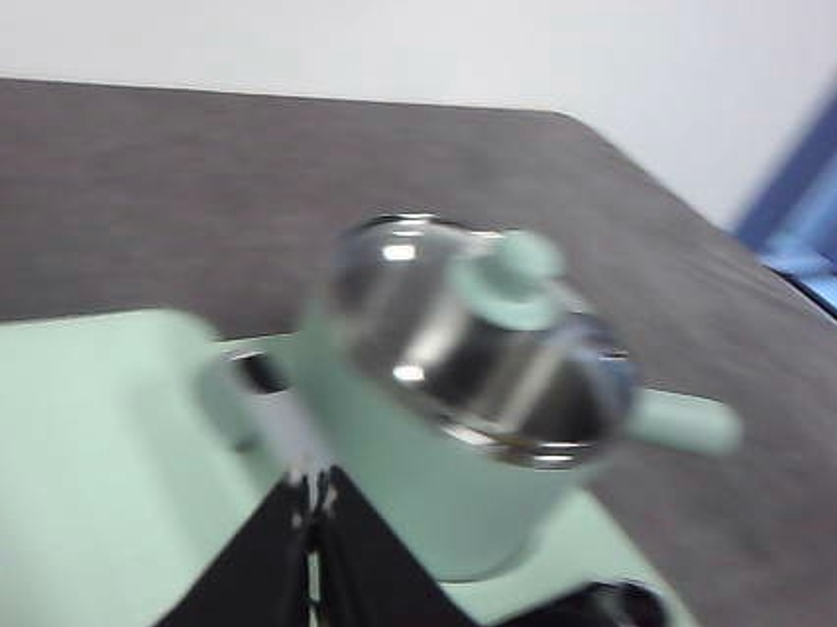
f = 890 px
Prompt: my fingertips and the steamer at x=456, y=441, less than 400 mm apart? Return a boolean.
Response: true

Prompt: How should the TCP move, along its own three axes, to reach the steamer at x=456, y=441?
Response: right: 55 mm; down: 109 mm; forward: 201 mm

